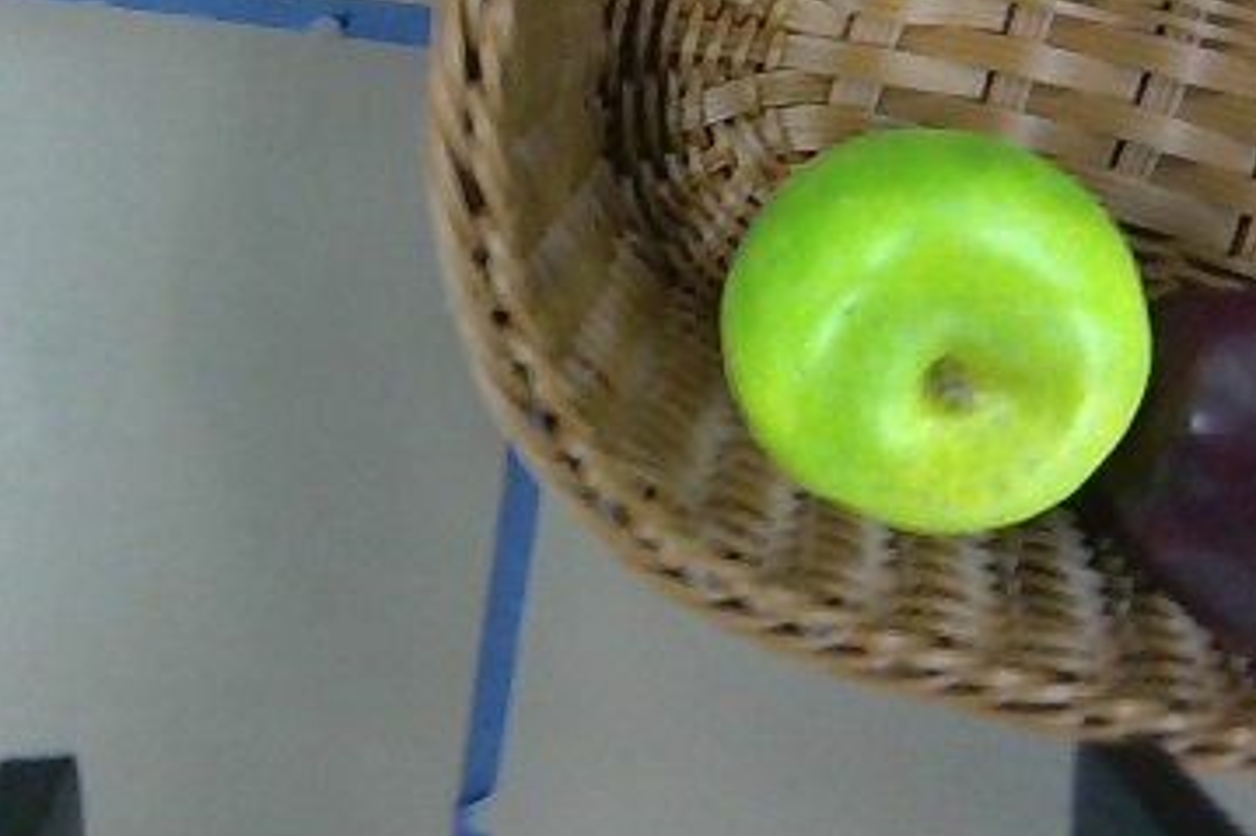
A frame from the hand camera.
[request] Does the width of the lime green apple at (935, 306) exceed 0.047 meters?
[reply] Yes
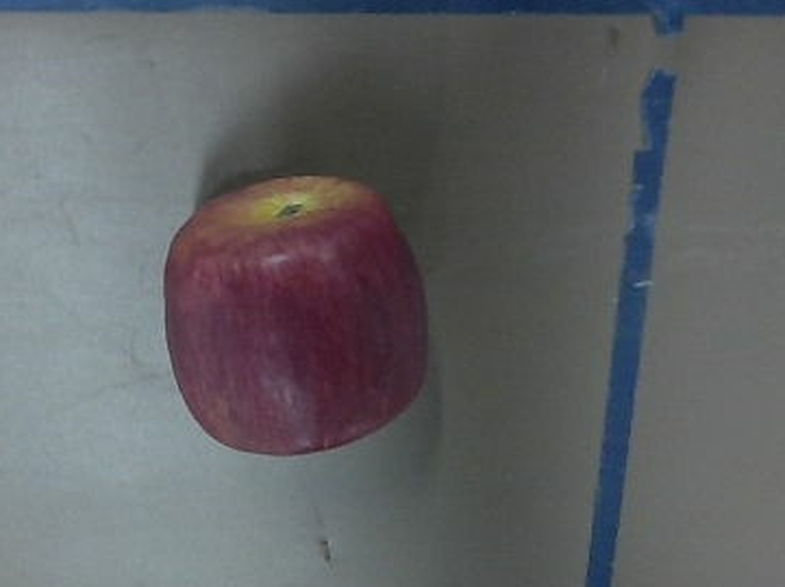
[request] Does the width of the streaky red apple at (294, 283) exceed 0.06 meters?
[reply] Yes
